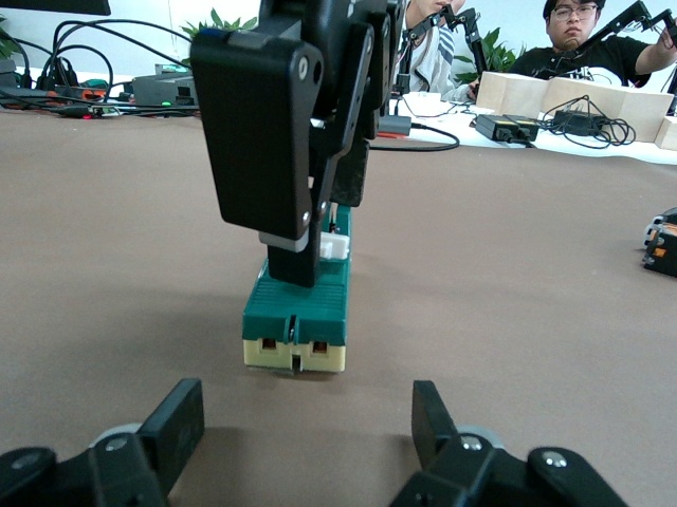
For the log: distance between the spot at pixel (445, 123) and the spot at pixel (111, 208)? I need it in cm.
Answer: 68.5 cm
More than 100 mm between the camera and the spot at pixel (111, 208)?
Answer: yes
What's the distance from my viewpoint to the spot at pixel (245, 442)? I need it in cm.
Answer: Roughly 14.5 cm.
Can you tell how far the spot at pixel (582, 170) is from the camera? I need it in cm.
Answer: I'd estimate 53.6 cm.
